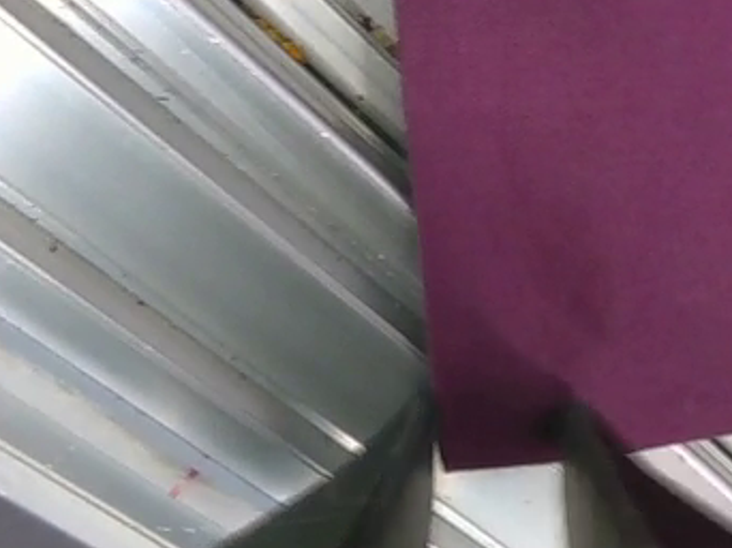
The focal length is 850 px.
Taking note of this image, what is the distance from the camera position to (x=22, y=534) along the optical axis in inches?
6.52

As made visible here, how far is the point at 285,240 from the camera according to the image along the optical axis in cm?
14.1

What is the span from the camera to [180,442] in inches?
6.15

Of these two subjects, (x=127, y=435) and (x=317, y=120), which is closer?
(x=317, y=120)

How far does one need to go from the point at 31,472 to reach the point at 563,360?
0.097 metres

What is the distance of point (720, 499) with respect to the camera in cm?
15.9

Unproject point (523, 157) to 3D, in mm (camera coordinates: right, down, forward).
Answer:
(25, -18, 131)

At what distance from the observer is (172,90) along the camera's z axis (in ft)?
0.435

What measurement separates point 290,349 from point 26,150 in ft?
0.165

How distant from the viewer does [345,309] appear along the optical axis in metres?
0.145

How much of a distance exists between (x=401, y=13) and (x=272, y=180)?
0.033 m

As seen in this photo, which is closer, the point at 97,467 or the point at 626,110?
the point at 626,110

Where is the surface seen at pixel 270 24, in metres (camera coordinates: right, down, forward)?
(-0.013, -0.036, 0.129)

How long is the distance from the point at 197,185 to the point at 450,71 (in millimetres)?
43

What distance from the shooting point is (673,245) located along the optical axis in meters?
0.136

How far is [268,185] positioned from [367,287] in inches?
0.91

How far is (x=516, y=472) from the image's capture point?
0.156m

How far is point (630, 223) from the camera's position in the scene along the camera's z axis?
13.5 centimetres

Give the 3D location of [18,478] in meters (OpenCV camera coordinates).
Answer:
(-0.062, 0.037, 0.160)

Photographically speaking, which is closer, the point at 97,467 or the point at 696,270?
the point at 696,270

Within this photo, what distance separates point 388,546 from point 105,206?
0.078 meters
